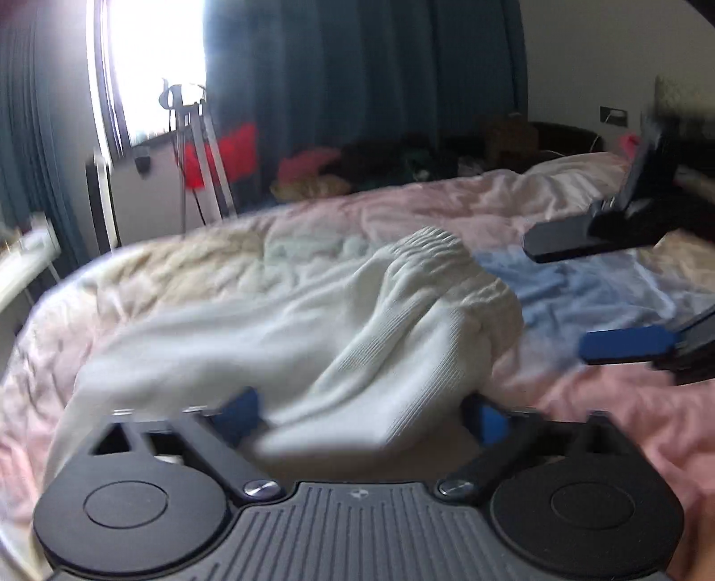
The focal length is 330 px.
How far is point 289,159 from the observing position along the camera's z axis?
1.340m

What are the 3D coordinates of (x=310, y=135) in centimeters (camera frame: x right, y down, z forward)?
(-23.0, -84.3, 143.3)

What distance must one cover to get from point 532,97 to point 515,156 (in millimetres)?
730

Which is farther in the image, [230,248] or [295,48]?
[295,48]

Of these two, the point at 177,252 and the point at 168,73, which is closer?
the point at 177,252

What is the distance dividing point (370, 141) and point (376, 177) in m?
0.318

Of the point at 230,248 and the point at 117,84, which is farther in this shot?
the point at 117,84

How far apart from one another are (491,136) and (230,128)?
117.7 cm

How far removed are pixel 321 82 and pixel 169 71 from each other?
0.844 m

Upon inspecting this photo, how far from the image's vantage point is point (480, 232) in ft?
1.591

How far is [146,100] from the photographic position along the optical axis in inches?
49.59

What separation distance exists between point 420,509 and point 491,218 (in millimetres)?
549

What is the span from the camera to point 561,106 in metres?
1.273

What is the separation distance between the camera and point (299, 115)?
4.496 feet

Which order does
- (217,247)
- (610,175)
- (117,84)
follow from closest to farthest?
(217,247) → (610,175) → (117,84)

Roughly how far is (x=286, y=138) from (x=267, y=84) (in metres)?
0.296

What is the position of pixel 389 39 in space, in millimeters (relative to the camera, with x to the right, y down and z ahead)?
(145, -1299, 1199)

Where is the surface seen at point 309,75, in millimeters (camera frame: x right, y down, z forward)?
(-231, -1103, 1265)

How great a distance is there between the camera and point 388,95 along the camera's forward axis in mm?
1373

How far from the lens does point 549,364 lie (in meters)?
0.261

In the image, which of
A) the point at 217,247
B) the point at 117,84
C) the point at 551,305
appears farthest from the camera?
the point at 117,84

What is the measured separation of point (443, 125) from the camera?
1.490m

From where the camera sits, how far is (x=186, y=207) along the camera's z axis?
46.01 inches
